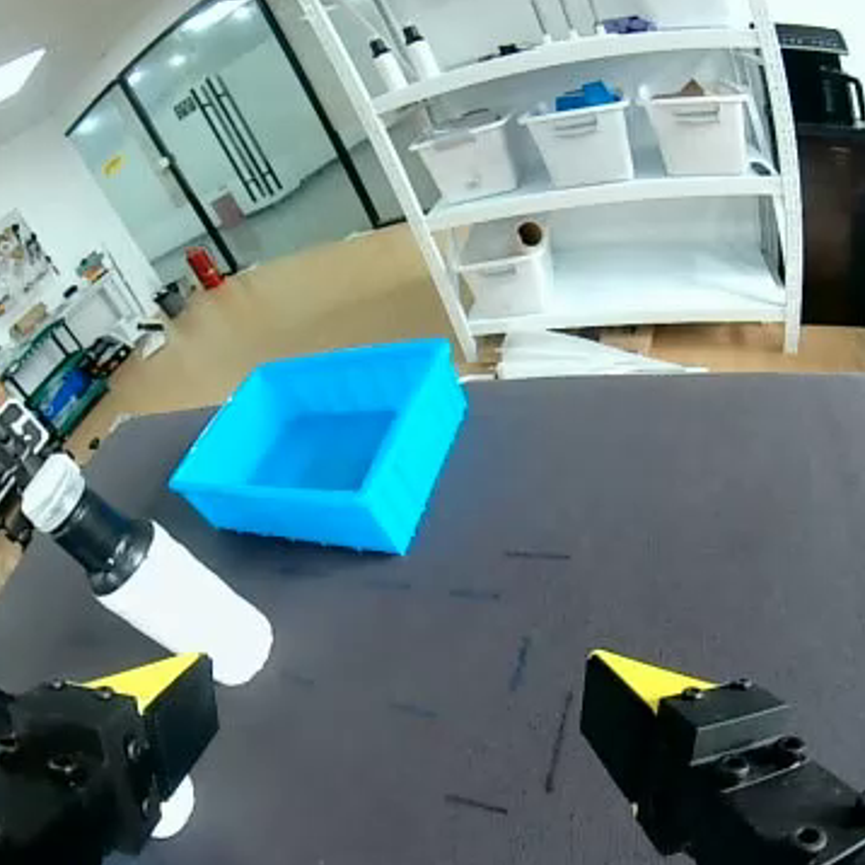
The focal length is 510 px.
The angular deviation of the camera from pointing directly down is 52°.
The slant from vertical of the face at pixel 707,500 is 90°.
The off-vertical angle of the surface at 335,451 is 89°.
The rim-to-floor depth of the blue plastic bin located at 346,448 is 6.6 centimeters.
